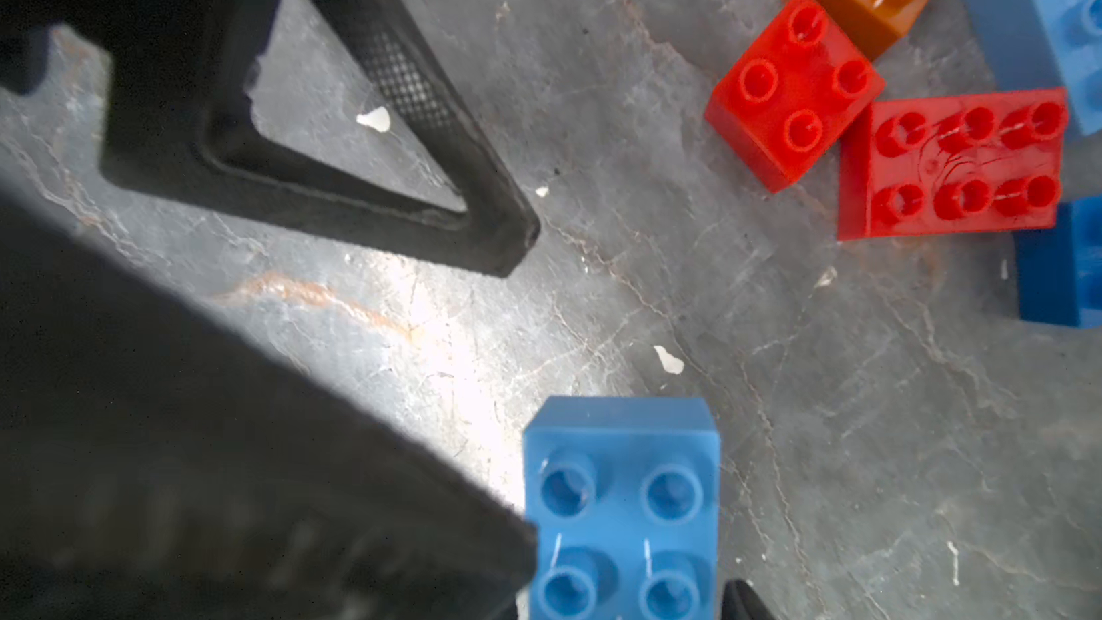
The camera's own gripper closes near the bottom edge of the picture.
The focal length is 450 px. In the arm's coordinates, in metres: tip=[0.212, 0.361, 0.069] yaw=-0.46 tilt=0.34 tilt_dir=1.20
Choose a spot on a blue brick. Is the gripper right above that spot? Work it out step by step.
Blue brick: at (622, 560)
Going straight down, the gripper lands at: (620, 605)
Offset right in the picture: about 0.001 m
Offset up in the picture: about 0.021 m
Picture right, in the arm's axes = (cos(yaw), sin(yaw)) = (cos(-0.46), sin(-0.46)) = (0.896, -0.444)
Picture up, in the arm's axes = (-sin(yaw), cos(yaw)) = (0.444, 0.896)
Move = offset right * picture right + offset up * picture up = 0.001 * (0.896, -0.444) + 0.021 * (0.444, 0.896) = (0.010, 0.018) m
New position = tip + move = (0.212, 0.361) + (0.010, 0.018) = (0.222, 0.379) m
Distance to move = sqrt(0.010^2 + 0.018^2) = 0.021 m
Lined up (within 0.02 m)? 0.021 >= 0.02, so no
